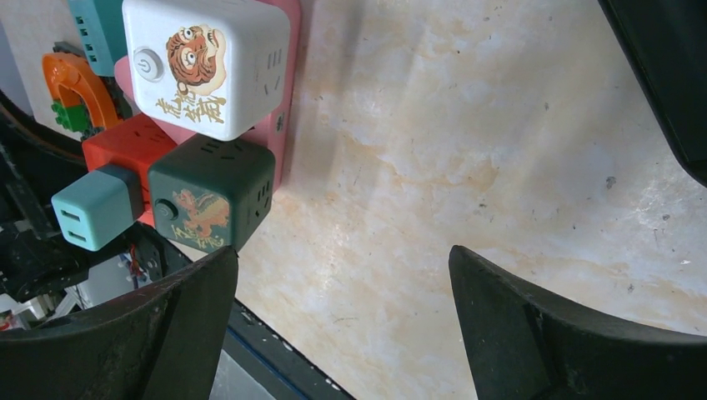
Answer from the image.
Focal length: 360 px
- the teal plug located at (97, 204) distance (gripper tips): 17.0 cm
